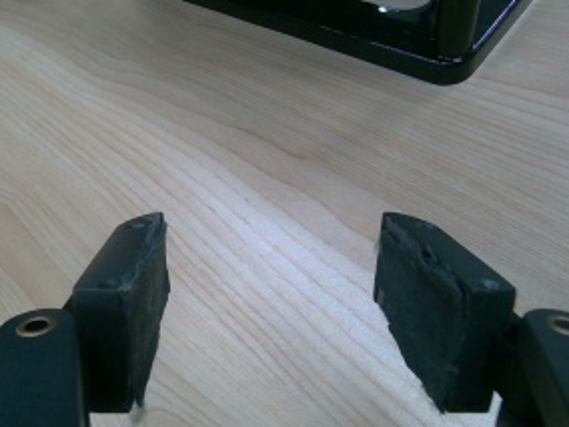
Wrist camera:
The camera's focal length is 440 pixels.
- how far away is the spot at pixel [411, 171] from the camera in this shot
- approximately 20.0 cm
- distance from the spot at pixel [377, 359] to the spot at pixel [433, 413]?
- approximately 2.4 cm
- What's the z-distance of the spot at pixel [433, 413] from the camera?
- approximately 14.9 cm
